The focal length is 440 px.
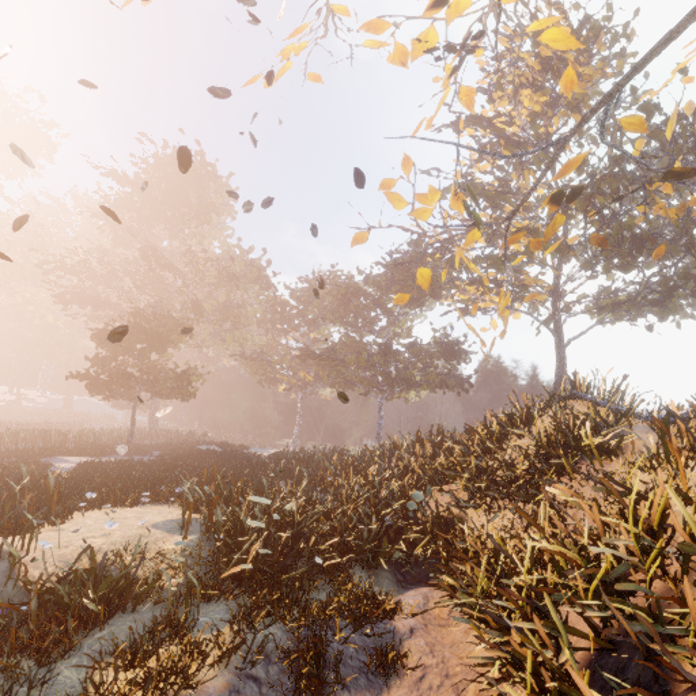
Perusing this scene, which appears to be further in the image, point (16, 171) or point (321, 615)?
point (16, 171)

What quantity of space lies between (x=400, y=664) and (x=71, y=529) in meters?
7.96

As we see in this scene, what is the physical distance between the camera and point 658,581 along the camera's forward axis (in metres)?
4.69

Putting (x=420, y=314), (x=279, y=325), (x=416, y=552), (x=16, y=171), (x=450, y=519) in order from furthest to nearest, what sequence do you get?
(x=16, y=171)
(x=279, y=325)
(x=420, y=314)
(x=450, y=519)
(x=416, y=552)

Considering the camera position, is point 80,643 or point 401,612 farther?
point 401,612

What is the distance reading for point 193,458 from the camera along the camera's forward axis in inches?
888

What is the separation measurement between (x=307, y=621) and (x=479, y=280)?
77.9 ft

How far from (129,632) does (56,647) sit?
103cm

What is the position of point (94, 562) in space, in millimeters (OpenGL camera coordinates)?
(-4538, -3876, -7752)

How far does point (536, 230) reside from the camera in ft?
79.7

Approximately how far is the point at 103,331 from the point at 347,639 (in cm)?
2494

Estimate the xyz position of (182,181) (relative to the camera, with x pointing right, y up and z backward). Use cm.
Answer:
(-1508, 1510, -4216)

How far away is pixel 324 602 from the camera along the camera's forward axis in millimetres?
7950

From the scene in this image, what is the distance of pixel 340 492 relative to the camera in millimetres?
14262

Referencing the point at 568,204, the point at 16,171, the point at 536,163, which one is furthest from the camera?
the point at 16,171

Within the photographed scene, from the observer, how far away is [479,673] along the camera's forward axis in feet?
18.6

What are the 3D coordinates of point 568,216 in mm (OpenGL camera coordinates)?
(14291, 8325, -28115)

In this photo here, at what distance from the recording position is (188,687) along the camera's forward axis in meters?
5.45

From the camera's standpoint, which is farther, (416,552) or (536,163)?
(536,163)

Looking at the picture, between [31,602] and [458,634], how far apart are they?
23.5 ft

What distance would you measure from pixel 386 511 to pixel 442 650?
5.11 meters

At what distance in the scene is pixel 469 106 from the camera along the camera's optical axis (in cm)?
1491

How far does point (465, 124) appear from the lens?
3579cm
